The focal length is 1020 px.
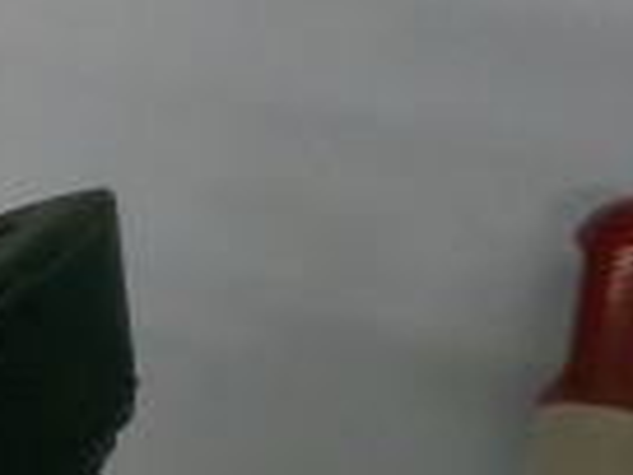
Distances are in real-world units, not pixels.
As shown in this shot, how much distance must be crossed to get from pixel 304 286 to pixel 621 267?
0.050m

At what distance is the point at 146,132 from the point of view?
175 millimetres

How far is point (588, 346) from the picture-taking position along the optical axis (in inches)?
5.24

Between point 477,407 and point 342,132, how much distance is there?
5.0 centimetres

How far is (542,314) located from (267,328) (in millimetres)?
42

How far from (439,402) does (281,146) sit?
0.163 ft

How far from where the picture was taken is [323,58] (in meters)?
0.174

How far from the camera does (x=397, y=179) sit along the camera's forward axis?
16.4cm

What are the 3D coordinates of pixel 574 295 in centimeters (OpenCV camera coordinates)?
(4.0, 0.9, 15.2)

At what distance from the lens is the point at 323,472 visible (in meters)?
0.150

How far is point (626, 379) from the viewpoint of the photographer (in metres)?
0.128

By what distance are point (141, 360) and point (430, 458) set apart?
0.046 metres

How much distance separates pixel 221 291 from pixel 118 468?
2.9cm

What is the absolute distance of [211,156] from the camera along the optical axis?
0.171 metres

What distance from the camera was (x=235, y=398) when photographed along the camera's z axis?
0.156 m

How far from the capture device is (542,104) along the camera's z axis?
0.164m

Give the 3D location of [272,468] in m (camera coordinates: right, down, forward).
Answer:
(-0.006, 0.033, 0.152)

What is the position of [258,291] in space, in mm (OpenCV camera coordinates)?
(-8, 8, 162)
